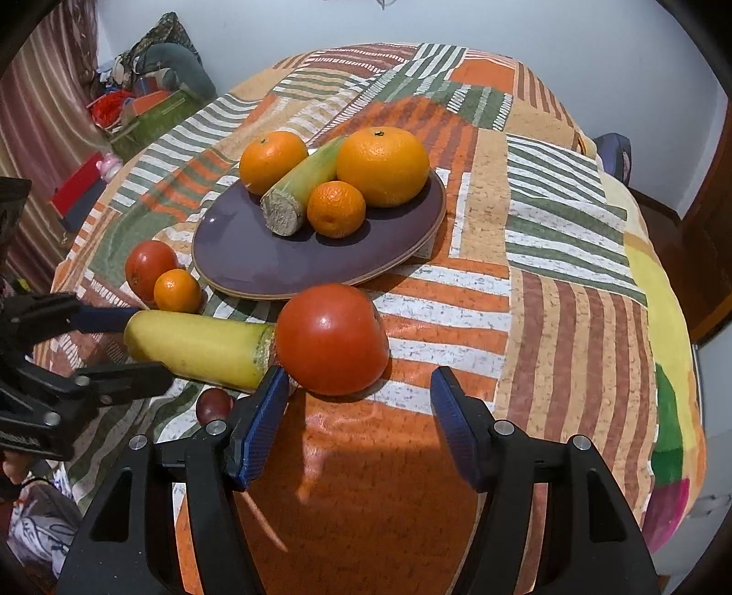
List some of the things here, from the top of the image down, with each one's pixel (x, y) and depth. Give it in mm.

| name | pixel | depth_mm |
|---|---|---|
| orange fruit | [266, 160] | 195 |
| orange fruit | [390, 166] | 162 |
| orange fruit | [336, 209] | 161 |
| purple plate | [234, 249] | 189 |
| red tomato | [149, 259] | 155 |
| orange fruit | [176, 289] | 149 |
| orange fruit | [331, 339] | 106 |
| dark red grape | [212, 403] | 107 |

